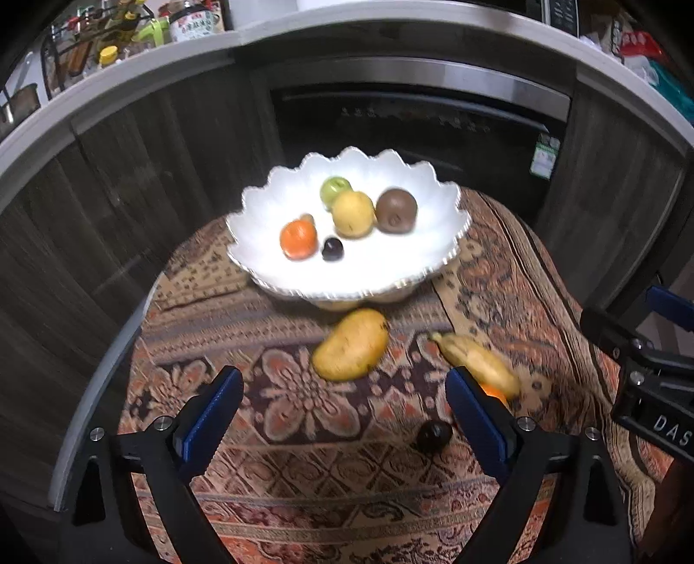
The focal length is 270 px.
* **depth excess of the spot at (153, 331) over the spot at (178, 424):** 21.4 centimeters.
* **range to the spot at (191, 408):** 7.5 centimeters.
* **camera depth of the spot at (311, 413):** 21.8 centimeters.
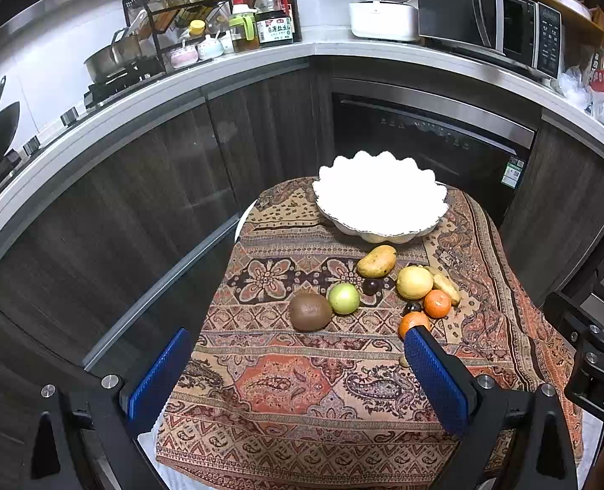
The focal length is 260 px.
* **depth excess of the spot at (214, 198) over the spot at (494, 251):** 14.7 centimeters.
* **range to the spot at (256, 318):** 40.5 centimeters.
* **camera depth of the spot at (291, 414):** 29.5 centimeters.
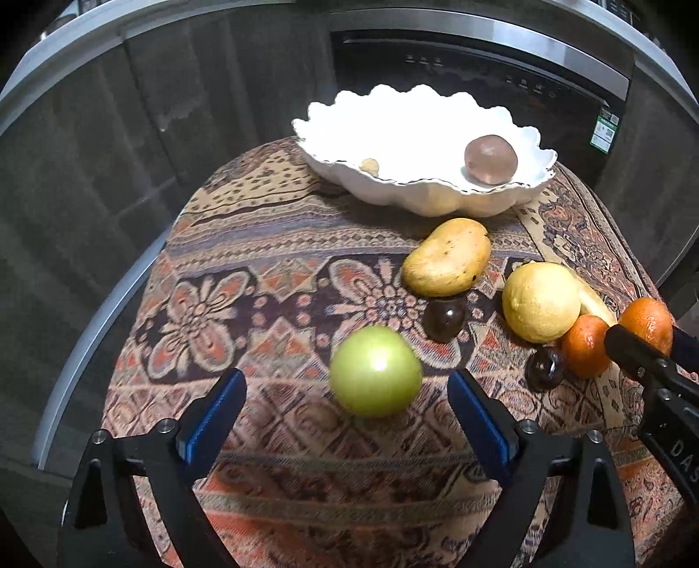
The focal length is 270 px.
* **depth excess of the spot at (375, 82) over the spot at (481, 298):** 24.6 centimeters.
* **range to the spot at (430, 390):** 15.0 centimeters.
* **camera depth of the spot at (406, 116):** 31.1 centimeters.
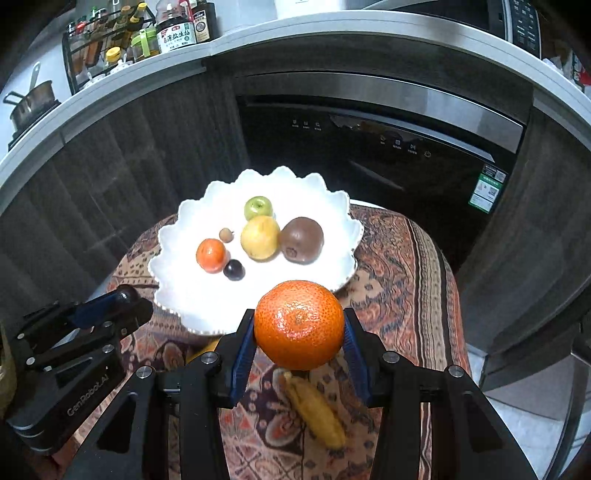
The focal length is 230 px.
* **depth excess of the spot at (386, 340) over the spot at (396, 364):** 17.2 centimeters.
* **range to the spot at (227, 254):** 33.8 centimeters.
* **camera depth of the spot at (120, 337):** 10.1 centimeters.
